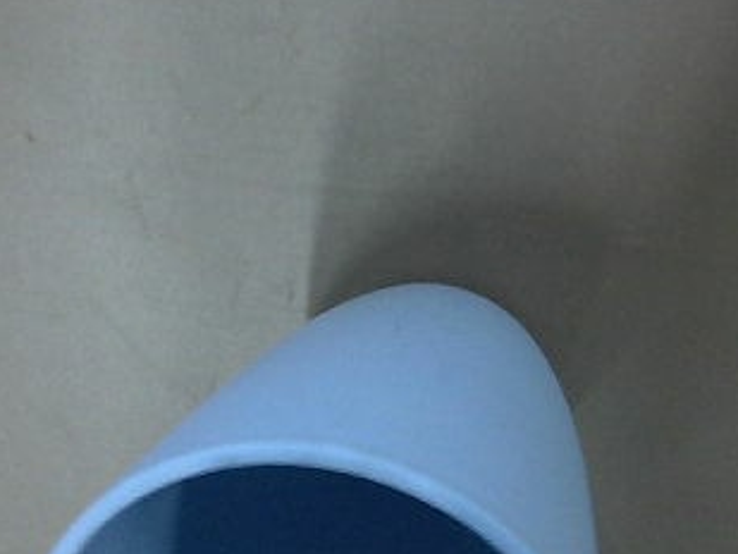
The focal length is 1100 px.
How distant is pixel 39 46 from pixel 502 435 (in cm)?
12.9

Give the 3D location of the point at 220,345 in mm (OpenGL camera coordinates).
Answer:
(-33, -15, -250)

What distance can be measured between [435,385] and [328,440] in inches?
1.48

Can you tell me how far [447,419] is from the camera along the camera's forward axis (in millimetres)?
167

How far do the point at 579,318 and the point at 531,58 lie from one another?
0.187 ft

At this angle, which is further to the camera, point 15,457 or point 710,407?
point 15,457

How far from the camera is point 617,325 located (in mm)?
237

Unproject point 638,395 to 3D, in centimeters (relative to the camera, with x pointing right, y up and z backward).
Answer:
(6.0, -2.6, -24.1)

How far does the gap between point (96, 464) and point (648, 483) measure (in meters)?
0.127

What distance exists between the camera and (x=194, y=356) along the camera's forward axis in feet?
0.824

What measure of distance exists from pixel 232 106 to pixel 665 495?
0.129m

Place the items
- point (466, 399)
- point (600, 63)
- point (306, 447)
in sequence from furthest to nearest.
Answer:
1. point (600, 63)
2. point (466, 399)
3. point (306, 447)

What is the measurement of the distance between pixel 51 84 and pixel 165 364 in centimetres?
6.5

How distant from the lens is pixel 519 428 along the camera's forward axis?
18.2cm

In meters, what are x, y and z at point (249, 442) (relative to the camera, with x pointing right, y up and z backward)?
(-0.015, -0.022, -0.146)

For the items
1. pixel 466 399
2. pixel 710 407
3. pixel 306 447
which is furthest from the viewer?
pixel 710 407

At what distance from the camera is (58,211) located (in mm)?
244

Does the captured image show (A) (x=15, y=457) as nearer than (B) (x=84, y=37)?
No

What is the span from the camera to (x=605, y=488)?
0.249 metres

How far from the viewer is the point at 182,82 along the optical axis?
0.232 meters

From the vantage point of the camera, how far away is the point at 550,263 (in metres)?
0.234

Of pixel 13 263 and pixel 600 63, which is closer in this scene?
pixel 600 63

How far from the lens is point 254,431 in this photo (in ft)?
0.489
